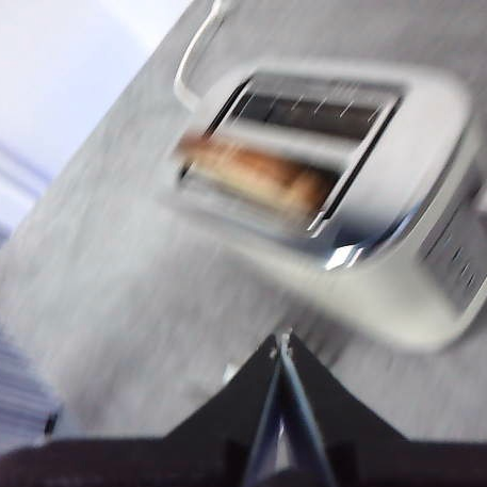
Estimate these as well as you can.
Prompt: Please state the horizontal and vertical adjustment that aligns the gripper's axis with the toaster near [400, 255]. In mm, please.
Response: Move the gripper 67 millimeters right and 28 millimeters down.

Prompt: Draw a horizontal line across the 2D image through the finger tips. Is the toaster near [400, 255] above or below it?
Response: In the 2D image, the toaster near [400, 255] is above the finger tips.

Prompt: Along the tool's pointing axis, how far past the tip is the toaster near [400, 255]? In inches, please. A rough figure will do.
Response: 6 inches or so.

